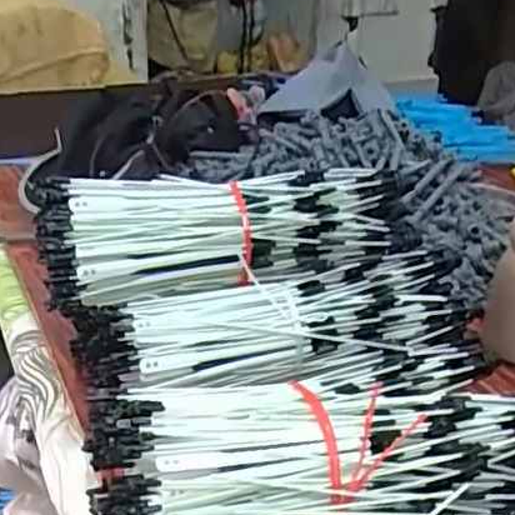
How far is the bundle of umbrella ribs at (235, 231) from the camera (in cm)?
64.1
